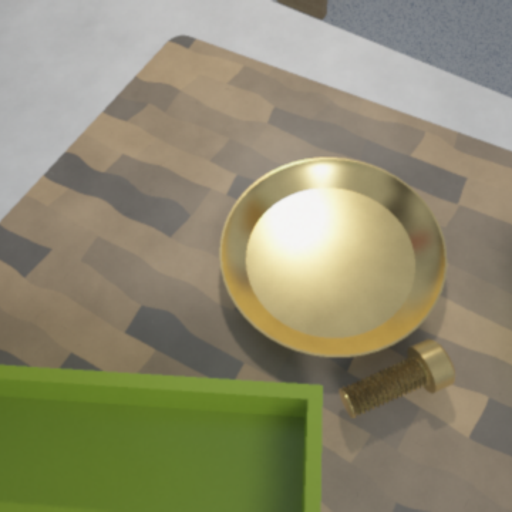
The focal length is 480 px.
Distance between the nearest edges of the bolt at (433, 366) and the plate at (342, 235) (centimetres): 0.7 cm
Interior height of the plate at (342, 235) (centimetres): 1.6 cm
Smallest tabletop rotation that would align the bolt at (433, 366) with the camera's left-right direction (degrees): 22°
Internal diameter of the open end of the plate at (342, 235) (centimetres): 15.7 cm
